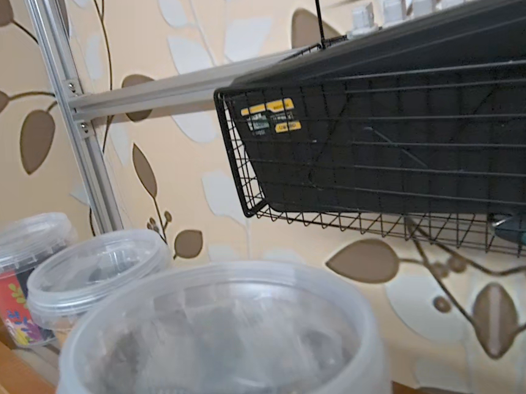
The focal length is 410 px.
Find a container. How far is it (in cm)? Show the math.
Pixel: (89, 269)
Opposite edges: (32, 317), (151, 231)
Span in pixels = √((151 - 32)² + (317 - 231)²) = 147 px
Real span ≈ 7.0 cm
Distance = focal length × real span / span in pixels = 410 × 7.0 / 147 = 19.5 cm
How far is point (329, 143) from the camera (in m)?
0.23
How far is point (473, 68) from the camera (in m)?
0.17
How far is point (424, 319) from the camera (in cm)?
42.4
